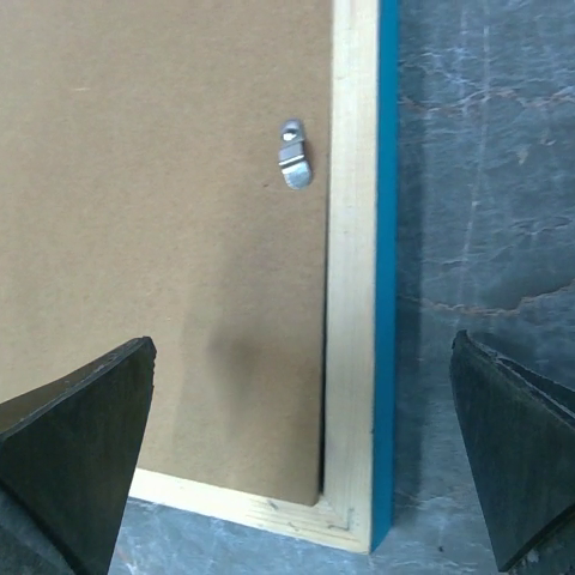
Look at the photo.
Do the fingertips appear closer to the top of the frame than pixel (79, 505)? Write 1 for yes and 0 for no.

1

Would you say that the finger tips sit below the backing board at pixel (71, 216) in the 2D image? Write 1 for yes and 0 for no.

1

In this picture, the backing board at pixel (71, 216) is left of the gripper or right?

Left

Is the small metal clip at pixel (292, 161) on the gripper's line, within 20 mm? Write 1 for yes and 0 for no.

0

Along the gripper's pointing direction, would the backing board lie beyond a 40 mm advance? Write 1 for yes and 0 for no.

1

